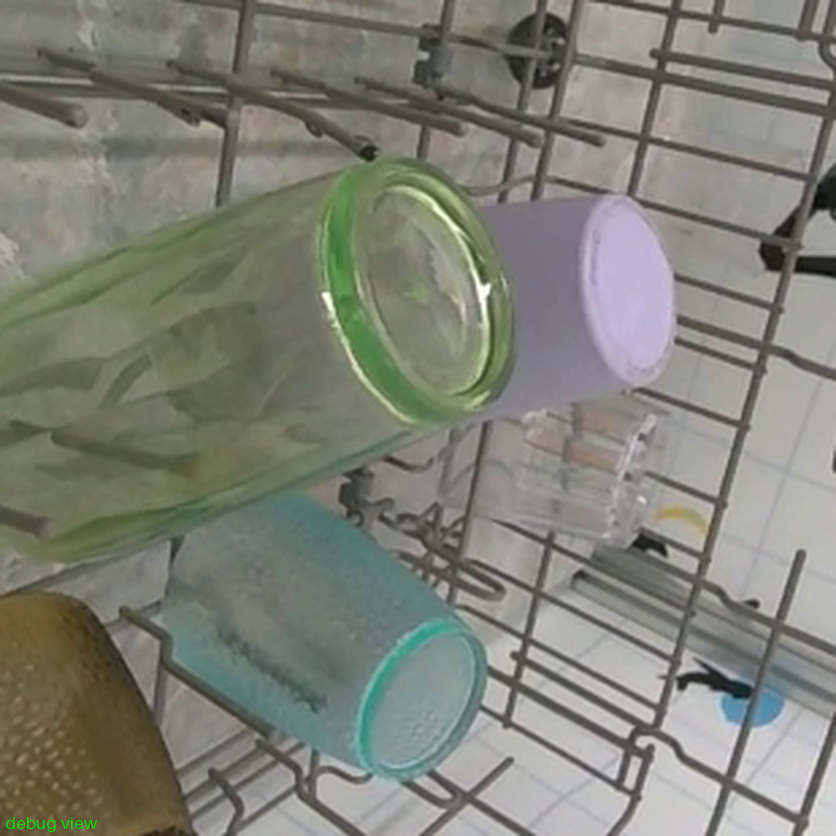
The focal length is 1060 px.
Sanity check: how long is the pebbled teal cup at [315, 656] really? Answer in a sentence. Based on the photo, the length of the pebbled teal cup at [315, 656] is estimated at 116 mm.
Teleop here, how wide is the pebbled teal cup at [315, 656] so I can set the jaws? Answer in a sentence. The span of the pebbled teal cup at [315, 656] from edge to edge is 70 mm.
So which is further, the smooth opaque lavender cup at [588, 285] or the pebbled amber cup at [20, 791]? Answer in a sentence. Between the smooth opaque lavender cup at [588, 285] and the pebbled amber cup at [20, 791], the object deeper in the scene is the smooth opaque lavender cup.
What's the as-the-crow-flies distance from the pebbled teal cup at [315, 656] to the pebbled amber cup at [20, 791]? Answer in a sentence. Between the pebbled teal cup at [315, 656] and the pebbled amber cup at [20, 791], the distance is 100 mm.
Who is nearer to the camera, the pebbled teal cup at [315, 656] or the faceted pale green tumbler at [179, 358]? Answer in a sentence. Of the pebbled teal cup at [315, 656] and the faceted pale green tumbler at [179, 358], the lower depth value goes to the faceted pale green tumbler.
